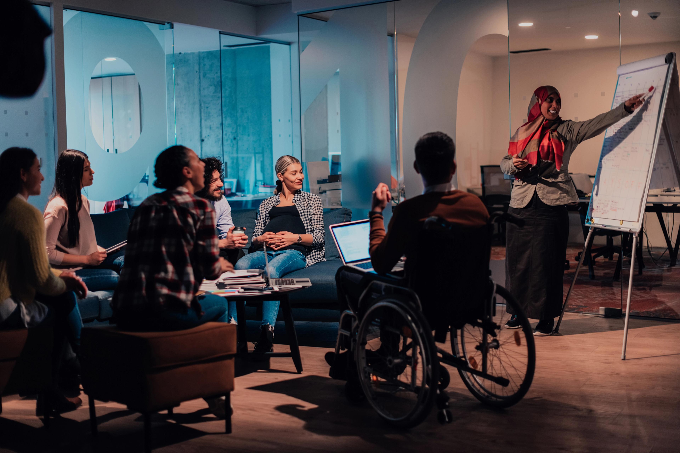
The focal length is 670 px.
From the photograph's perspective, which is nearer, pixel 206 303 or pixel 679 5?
pixel 206 303

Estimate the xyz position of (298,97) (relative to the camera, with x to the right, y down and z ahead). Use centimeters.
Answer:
(-51, -157, 809)

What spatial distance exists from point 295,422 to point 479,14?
3805 millimetres

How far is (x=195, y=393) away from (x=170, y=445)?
0.24 metres

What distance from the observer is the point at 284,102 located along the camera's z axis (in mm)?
8227

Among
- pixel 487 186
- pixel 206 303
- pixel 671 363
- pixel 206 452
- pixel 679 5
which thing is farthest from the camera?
pixel 487 186

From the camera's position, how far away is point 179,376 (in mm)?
2723

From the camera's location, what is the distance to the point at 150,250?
266 centimetres

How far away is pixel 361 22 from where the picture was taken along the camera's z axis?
230 inches

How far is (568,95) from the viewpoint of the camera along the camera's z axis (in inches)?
203

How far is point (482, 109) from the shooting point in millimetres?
5488

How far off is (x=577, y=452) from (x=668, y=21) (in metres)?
3.45

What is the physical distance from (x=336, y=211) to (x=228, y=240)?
1105mm

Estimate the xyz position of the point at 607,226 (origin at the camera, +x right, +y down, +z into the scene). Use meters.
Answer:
(1.69, 0.00, 4.20)

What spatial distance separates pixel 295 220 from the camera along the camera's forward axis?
489 cm

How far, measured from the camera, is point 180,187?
2.83m

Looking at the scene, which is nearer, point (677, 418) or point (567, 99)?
point (677, 418)

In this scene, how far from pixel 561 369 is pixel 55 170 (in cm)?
359

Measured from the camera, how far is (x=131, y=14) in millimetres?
6102

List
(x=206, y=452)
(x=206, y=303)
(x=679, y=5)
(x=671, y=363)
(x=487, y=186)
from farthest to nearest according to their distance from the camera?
(x=487, y=186) > (x=679, y=5) > (x=671, y=363) > (x=206, y=303) > (x=206, y=452)

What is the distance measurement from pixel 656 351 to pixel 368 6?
3.60 m

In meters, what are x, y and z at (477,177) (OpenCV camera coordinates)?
(1.16, -0.41, 5.59)

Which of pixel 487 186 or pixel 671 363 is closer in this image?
pixel 671 363
